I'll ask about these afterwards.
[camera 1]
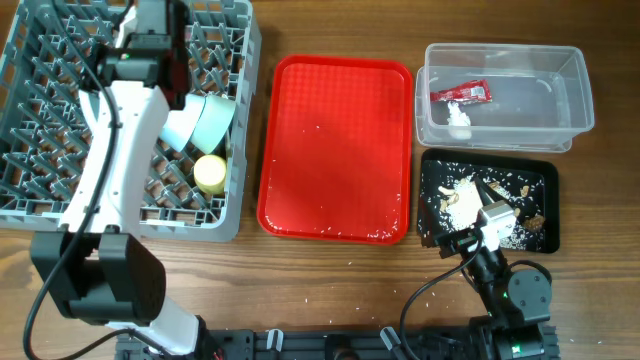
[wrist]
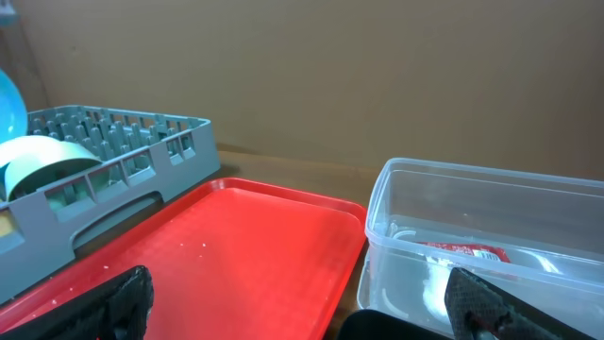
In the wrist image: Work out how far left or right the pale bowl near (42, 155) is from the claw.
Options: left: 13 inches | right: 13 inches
left: 13 inches

